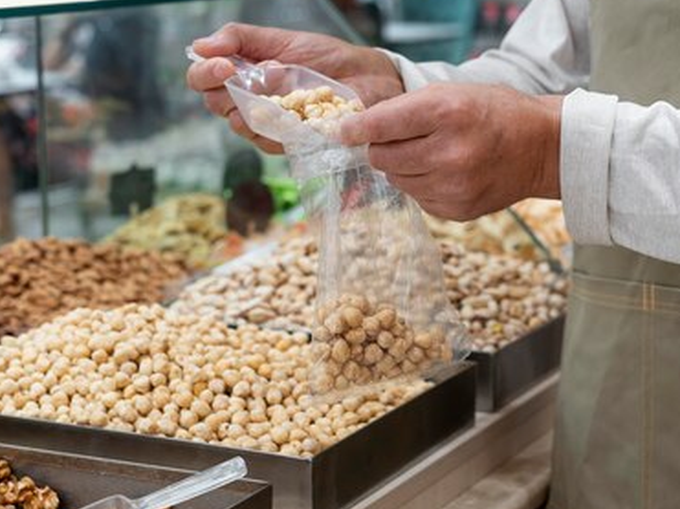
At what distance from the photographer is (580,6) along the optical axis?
2169 mm

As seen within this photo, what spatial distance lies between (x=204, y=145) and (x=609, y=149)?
1833mm

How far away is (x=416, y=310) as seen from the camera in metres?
1.83

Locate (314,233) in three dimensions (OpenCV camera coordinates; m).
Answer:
(-0.03, -0.03, 1.85)

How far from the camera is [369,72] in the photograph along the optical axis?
6.63 ft

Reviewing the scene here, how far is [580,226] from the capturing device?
1.61 meters

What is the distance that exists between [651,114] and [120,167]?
6.30 feet

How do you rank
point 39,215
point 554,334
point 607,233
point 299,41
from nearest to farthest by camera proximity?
point 607,233 → point 299,41 → point 554,334 → point 39,215

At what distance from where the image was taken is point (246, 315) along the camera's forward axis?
240 cm

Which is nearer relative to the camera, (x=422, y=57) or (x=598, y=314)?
(x=598, y=314)

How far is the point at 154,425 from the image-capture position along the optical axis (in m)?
1.83

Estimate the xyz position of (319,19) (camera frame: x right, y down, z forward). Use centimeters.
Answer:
(-4, -49, 304)

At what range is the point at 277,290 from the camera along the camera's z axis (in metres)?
2.49

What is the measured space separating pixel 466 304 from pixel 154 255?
78 cm

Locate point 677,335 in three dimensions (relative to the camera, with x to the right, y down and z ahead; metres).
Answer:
(0.43, 0.11, 1.91)

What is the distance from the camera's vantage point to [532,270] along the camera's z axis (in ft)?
8.88

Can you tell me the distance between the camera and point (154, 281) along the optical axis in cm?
281

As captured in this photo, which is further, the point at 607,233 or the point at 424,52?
the point at 424,52

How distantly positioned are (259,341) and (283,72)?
491 millimetres

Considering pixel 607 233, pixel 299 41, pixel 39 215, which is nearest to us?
pixel 607 233

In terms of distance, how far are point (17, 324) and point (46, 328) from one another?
268 millimetres

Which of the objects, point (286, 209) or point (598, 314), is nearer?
point (598, 314)

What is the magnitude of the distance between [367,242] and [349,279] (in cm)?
5
